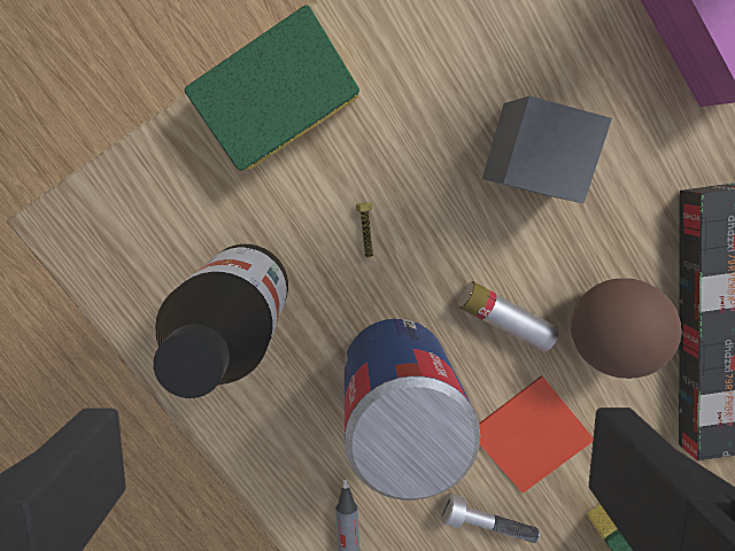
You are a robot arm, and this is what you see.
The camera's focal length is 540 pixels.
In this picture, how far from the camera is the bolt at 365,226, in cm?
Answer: 36.6 cm
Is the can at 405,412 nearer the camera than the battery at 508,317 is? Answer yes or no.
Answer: Yes
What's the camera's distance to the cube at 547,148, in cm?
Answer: 31.7 cm
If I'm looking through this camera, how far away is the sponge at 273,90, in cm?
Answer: 31.8 cm
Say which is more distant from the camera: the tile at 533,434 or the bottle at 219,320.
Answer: The tile
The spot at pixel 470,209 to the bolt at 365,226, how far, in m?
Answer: 0.074 m
